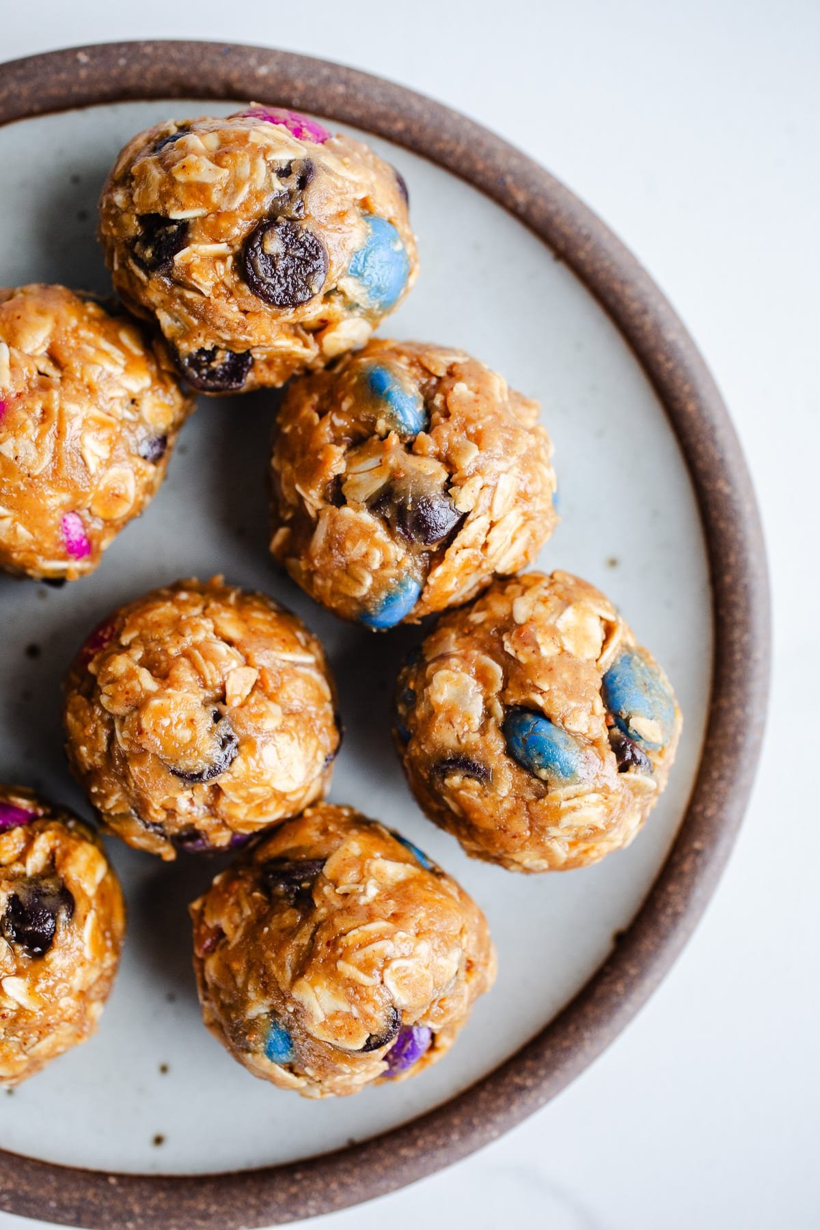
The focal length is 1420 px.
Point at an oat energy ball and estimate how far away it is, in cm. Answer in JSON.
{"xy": [257, 242], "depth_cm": 17.5}
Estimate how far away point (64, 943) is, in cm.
18.7
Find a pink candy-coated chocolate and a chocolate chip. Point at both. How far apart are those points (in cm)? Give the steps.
Pink candy-coated chocolate: at (290, 123), depth ≈ 18.9 cm
Chocolate chip: at (417, 513), depth ≈ 18.3 cm
Difference in the image plane ≈ 5.5 cm
Depth difference = 18.9 - 18.3 = 0.6 cm
Straight-line distance = √(difference in the image plane² + depth difference²) = √(5.5² + 0.6²) = 5.5 cm
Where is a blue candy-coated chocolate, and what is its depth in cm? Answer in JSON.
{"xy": [380, 264], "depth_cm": 18.5}
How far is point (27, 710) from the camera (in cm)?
21.5
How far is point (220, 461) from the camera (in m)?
0.218
